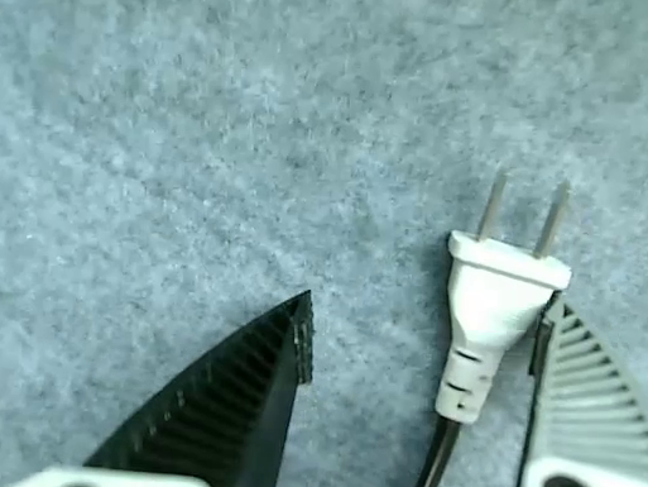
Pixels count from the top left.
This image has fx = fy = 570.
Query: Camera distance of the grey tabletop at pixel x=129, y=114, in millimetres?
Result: 126 mm.
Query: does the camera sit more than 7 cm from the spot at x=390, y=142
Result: Yes.
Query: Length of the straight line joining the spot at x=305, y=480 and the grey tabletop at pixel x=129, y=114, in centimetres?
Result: 9.1 cm.
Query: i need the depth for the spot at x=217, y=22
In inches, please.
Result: 4.8 in.
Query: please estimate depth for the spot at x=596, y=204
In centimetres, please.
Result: 11.8 cm.
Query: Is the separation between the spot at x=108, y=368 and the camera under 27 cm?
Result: Yes.
